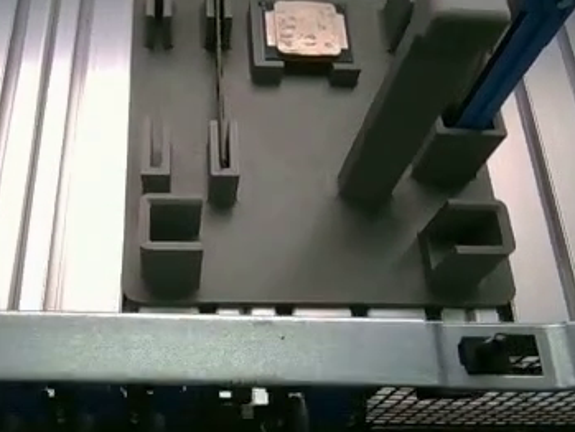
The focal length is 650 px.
[INFO] pixel (206,236) distance to camera: 13.7 inches.
[INFO] farther of pixel (257,333) and pixel (251,40): Pixel (251,40).
[INFO] farther target (pixel (5,332), pixel (33,404)): Pixel (33,404).
[INFO] pixel (547,160) depth estimate: 16.5 inches.
[INFO] pixel (303,126) depth: 15.7 inches.
